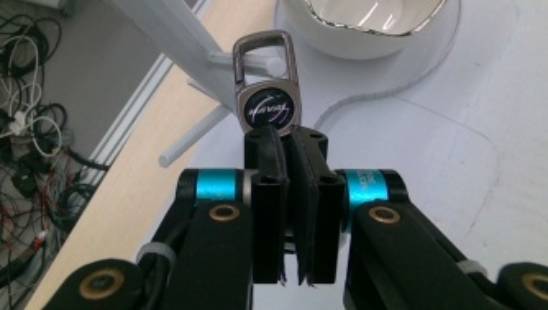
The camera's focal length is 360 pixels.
1. How far away from the viewer does the post at pixel (146, 5) sit (m)?
0.105 m.
2. The spot at pixel (327, 31) and the spot at pixel (51, 197): which one is nearer to the camera?
The spot at pixel (327, 31).
3. Give the depth of the spot at pixel (117, 105) relative to the camera. Answer in m.
1.111 m.
